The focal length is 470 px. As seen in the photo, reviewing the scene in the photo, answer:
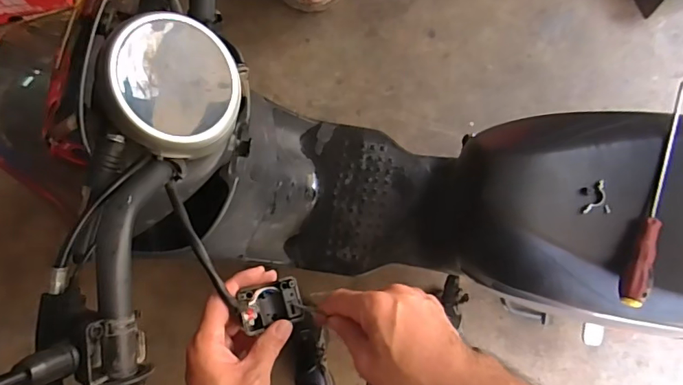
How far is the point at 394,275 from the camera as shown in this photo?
1.473m

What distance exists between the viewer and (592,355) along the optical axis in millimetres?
1415

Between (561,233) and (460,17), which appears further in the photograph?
(460,17)

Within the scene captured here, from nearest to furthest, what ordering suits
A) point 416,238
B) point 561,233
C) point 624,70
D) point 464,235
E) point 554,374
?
point 561,233 < point 464,235 < point 416,238 < point 554,374 < point 624,70

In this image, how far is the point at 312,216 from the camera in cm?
113.2

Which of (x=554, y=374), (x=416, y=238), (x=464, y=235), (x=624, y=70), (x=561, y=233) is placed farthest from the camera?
(x=624, y=70)

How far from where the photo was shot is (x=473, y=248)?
754 millimetres

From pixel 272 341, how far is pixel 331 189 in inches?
29.99

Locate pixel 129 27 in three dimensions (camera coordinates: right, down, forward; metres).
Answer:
(-0.167, -0.130, 0.371)

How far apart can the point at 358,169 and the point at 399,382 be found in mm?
836

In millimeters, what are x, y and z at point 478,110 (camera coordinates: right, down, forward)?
(441, -264, 1513)

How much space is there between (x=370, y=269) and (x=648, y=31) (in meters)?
1.350

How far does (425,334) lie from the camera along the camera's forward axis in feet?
1.182

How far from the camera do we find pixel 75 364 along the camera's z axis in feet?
0.968

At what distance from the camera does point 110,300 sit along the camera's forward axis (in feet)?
1.046

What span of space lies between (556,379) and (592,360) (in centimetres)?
12.0

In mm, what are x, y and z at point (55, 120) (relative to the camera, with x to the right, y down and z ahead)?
(-231, -58, 380)

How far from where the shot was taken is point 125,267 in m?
0.323

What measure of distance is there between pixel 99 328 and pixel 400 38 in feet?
4.622

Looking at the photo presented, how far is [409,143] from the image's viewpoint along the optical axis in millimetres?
1443

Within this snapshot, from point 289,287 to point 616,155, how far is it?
1.646 feet

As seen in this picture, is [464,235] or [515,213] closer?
[515,213]

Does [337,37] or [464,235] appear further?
[337,37]
